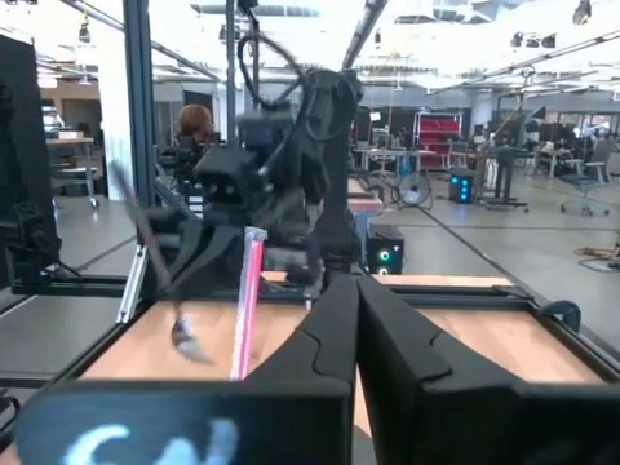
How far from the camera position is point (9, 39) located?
2.706 metres

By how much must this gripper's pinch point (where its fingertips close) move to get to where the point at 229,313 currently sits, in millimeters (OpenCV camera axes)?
(-160, 131, 668)

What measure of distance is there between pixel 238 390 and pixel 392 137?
4831 mm

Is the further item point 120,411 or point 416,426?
point 416,426

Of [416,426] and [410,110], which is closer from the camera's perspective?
[416,426]

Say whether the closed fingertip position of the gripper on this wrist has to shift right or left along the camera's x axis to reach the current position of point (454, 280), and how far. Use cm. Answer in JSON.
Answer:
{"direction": "right", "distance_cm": 30.3}

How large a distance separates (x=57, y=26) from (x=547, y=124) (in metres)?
5.236

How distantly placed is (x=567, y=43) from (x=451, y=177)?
5.983ft

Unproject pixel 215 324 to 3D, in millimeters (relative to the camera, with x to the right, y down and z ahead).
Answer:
(-165, 161, 733)

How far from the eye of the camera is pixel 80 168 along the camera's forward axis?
15.266ft

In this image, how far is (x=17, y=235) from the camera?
0.821 metres

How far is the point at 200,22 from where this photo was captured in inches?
164.19

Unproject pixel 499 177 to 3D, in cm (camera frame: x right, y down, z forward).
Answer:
(213.7, -62.1, 469.2)

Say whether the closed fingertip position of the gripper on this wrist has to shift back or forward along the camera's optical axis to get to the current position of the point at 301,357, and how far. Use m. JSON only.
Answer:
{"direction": "back", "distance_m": 0.044}

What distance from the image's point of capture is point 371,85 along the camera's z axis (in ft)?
15.114

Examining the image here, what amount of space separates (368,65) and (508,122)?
1.670 metres

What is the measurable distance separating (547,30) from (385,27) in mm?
1696

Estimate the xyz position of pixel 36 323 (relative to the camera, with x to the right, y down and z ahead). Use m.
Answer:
(-1.660, 0.553, 2.547)

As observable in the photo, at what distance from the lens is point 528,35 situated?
14.338 ft

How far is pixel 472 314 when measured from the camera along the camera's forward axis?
774mm

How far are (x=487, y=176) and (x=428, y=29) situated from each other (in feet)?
5.751

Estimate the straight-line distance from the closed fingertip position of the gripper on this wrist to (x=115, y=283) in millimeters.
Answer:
850

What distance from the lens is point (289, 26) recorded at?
438.3cm

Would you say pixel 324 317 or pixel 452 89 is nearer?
pixel 324 317

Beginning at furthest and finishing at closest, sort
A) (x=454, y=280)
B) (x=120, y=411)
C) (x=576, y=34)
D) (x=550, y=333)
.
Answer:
(x=576, y=34) > (x=454, y=280) > (x=550, y=333) > (x=120, y=411)

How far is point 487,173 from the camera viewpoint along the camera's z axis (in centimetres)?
479.0

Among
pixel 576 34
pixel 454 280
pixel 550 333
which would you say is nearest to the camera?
pixel 550 333
